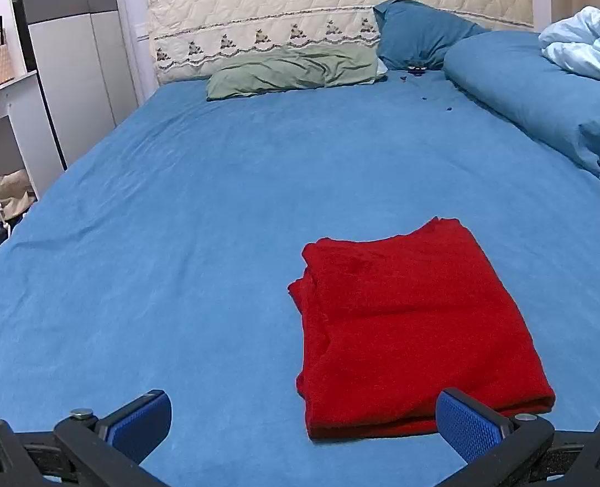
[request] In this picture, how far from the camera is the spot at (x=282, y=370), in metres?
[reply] 0.365 metres
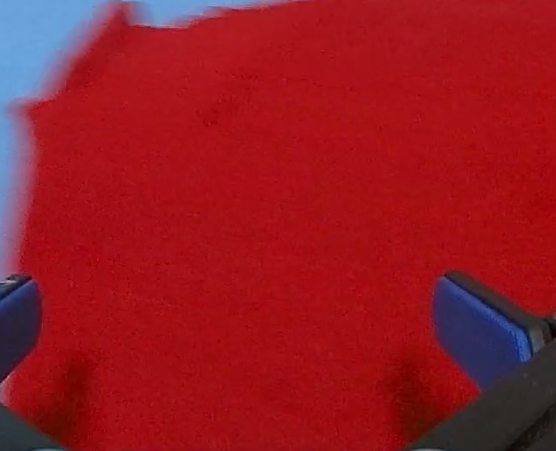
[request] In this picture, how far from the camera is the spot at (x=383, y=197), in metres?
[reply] 0.242 metres
